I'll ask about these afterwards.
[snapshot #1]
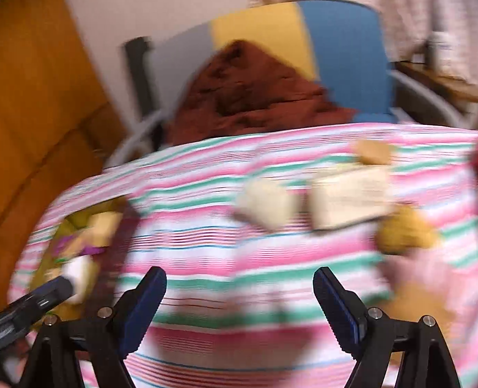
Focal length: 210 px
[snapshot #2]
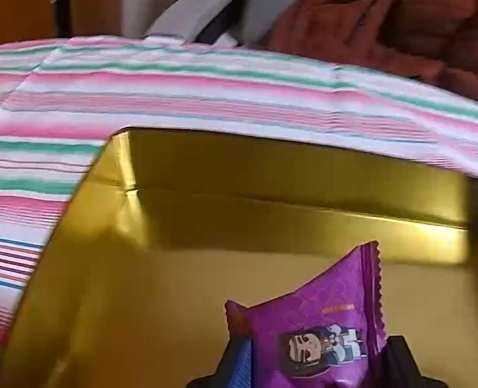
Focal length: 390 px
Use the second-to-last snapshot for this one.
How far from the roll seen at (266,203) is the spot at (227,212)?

approximately 3.2 in

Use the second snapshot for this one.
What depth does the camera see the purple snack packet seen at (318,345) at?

approximately 4.0 in

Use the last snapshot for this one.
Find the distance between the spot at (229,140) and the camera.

approximately 9.2 in

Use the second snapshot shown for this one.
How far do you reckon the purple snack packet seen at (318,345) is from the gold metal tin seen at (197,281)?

approximately 4.9 in

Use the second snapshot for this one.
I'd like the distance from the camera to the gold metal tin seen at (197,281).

approximately 8.5 in

